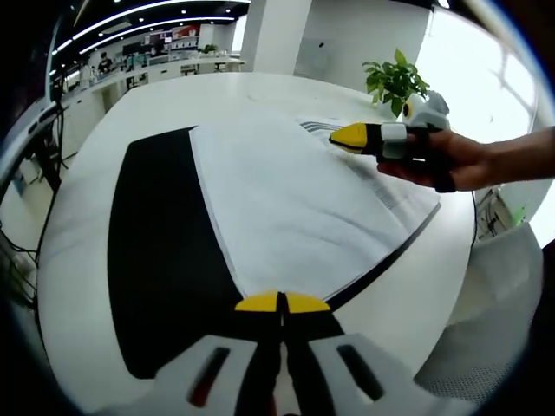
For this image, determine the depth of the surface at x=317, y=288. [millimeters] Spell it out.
One hundred twenty-nine millimetres.
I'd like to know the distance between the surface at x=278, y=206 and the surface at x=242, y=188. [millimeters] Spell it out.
Forty-three millimetres.
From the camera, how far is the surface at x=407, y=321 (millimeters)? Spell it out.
One hundred sixteen millimetres.
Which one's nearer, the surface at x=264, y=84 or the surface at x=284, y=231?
The surface at x=284, y=231.
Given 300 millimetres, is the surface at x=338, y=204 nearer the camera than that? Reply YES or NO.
YES.
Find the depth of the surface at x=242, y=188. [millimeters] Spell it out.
One hundred eighty-five millimetres.
